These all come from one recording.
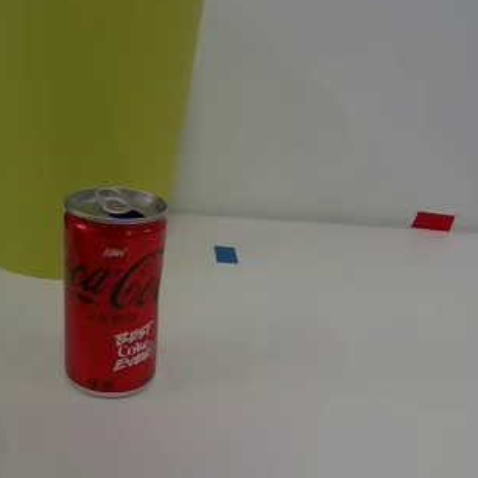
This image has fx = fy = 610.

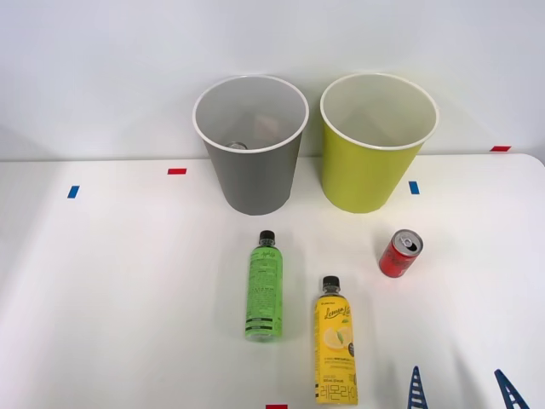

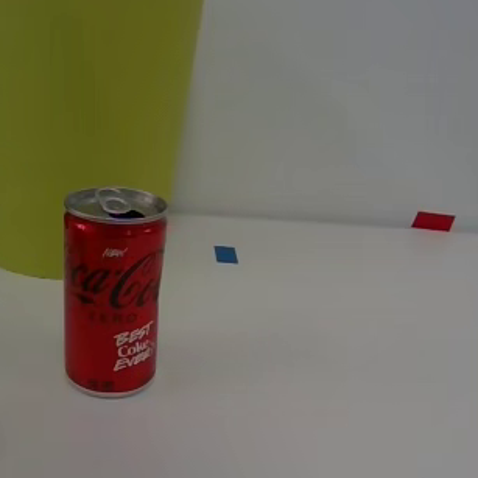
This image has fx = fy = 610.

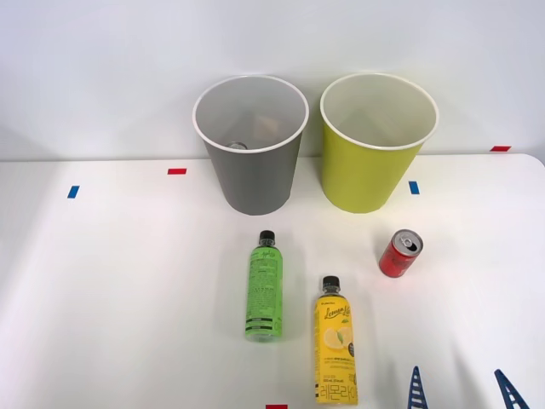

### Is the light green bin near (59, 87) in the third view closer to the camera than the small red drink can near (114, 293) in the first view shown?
nope

